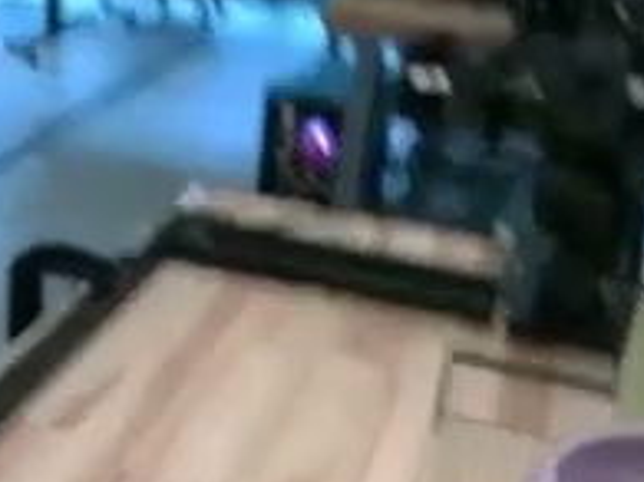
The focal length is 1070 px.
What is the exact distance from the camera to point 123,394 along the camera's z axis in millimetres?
774

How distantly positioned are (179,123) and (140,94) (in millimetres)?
400

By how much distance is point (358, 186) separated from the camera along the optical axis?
8.097ft

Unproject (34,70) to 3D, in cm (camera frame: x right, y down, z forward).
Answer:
(-123.9, -72.3, 459.9)

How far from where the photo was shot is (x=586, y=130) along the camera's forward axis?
74.6cm

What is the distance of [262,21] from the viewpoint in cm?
520.9

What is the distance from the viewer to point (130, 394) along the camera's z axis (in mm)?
775

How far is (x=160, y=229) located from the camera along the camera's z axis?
3.321 ft

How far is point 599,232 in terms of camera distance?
35.06 inches

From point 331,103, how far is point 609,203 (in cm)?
192.5

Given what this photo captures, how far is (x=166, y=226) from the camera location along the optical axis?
1023mm

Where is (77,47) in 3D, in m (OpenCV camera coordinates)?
(-1.144, -0.886, 5.012)

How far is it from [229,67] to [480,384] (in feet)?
13.985

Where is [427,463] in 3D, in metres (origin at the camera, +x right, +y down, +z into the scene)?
(0.072, 0.155, 0.744)

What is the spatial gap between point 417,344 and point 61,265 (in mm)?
305

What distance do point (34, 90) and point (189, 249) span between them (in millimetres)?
3555

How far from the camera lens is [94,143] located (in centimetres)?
384.2

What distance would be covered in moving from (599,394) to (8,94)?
12.363ft
